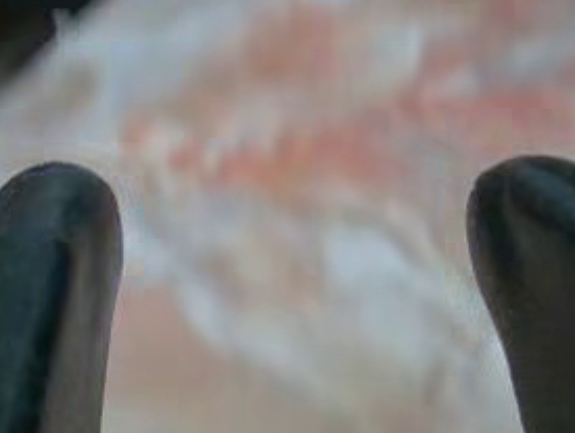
- Is pixel (295, 7) set back farther from the camera than pixel (371, 392)?
[a] No [b] Yes
- b
- Tell me the distance from the camera to pixel (260, 425).
[a] 21.5 centimeters [b] 36.8 centimeters
- a
- So how far away from us is pixel (325, 283) in this picture?
[a] 14.8 centimeters [b] 25.8 centimeters
- b
- What's the distance to pixel (352, 327) from the camera position?
[a] 6.9 centimeters [b] 13.0 centimeters [c] 24.5 centimeters
- c
- Which one is less deep in the scene, pixel (205, 3) or pixel (201, 381)?
[a] pixel (205, 3) [b] pixel (201, 381)
- b
